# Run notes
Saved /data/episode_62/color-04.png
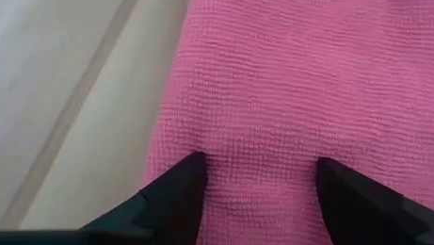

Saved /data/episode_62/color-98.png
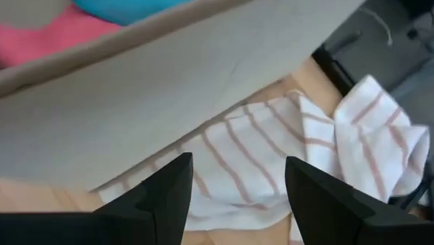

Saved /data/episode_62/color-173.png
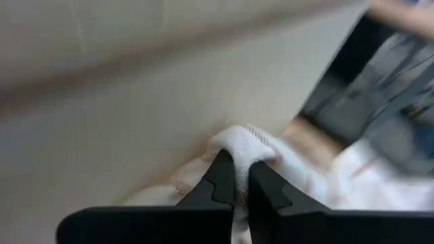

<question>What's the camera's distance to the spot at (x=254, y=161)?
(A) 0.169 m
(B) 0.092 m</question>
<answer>B</answer>
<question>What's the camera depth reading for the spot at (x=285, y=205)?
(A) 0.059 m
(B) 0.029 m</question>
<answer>A</answer>
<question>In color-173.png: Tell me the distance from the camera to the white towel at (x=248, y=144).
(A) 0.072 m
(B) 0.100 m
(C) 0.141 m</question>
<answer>B</answer>
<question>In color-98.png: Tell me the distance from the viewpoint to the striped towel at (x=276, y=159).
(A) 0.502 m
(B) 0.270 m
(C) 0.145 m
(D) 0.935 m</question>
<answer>B</answer>
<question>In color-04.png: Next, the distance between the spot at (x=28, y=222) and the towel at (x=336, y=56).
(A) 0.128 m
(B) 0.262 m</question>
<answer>A</answer>
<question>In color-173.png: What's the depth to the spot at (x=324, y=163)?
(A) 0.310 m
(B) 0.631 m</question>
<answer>A</answer>
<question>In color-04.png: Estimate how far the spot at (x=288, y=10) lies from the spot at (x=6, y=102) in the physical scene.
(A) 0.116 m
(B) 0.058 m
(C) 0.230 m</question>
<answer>A</answer>
